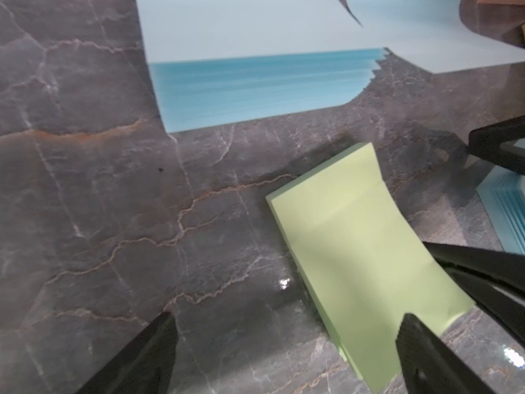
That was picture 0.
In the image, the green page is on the right.
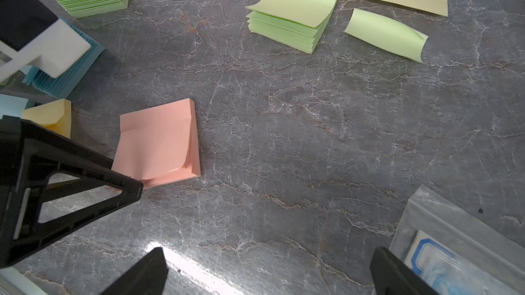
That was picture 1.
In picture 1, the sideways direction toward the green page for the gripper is right.
